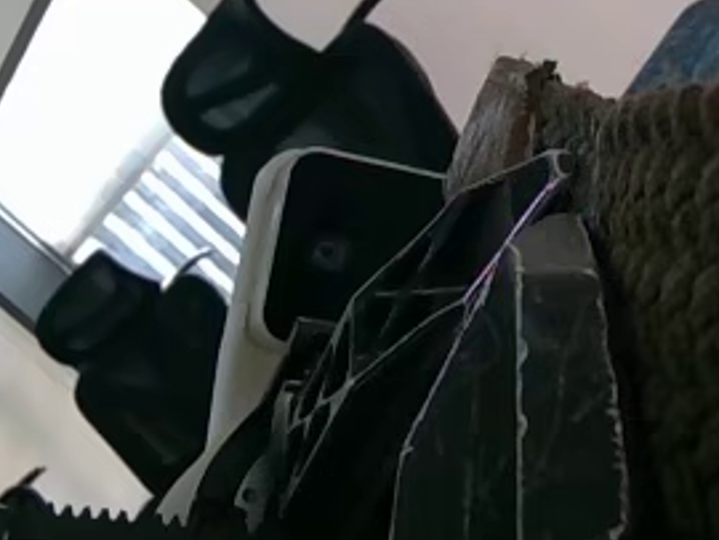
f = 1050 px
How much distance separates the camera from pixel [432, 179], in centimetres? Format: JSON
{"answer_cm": 21.8}
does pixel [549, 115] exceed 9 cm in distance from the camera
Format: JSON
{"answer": true}
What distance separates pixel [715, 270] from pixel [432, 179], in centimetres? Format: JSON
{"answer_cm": 15.0}
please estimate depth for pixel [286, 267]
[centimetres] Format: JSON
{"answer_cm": 20.6}
